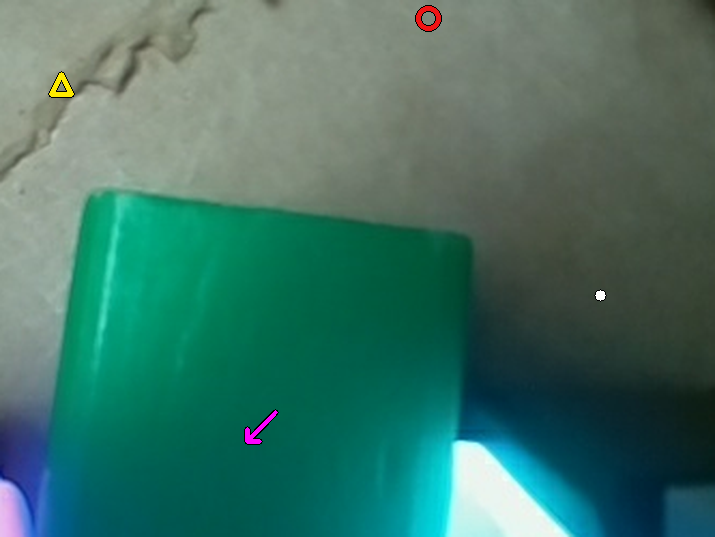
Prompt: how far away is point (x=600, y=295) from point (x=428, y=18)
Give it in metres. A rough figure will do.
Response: 0.03 m.

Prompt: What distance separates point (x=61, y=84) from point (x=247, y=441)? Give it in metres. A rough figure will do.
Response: 0.04 m.

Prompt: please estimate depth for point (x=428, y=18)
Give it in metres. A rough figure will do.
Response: 0.07 m.

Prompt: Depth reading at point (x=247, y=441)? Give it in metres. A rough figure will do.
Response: 0.05 m.

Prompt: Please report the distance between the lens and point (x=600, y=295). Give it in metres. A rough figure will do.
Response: 0.07 m.

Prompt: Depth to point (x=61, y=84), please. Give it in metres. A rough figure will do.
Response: 0.06 m.

